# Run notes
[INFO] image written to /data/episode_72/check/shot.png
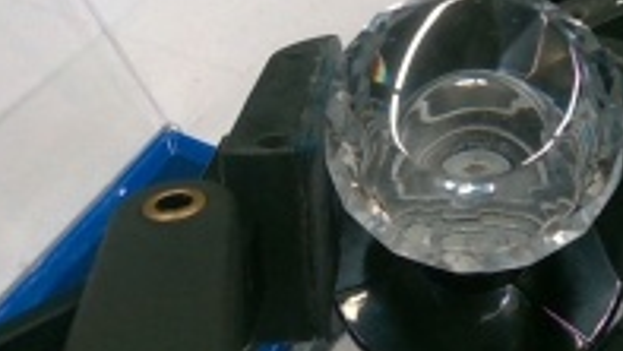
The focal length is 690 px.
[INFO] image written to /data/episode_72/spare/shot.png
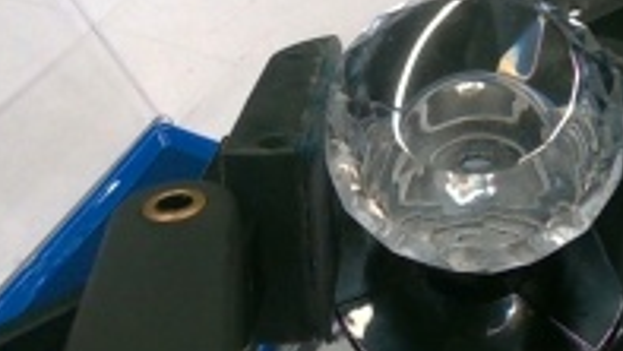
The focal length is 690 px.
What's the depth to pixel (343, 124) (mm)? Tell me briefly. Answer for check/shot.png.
Relative to the camera, pixel (343, 124) sits at a depth of 94 millimeters.
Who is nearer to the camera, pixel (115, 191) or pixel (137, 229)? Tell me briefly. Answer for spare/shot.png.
Comparing pixel (115, 191) with pixel (137, 229), the nearer to the camera is pixel (137, 229).
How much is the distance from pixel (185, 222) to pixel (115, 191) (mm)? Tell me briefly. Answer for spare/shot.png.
Measured point to point, pixel (185, 222) and pixel (115, 191) are 174 millimeters apart.
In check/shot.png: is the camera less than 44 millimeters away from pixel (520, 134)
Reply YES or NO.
NO
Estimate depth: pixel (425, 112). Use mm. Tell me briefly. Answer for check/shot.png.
The camera sees pixel (425, 112) at a depth of 97 millimeters.
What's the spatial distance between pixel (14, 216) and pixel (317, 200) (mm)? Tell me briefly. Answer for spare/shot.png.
The 3D distance between pixel (14, 216) and pixel (317, 200) comes to 203 millimeters.
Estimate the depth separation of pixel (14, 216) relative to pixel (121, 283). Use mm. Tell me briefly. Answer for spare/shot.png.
The difference in camera distance, pixel (14, 216) minus pixel (121, 283), is 192 millimeters.
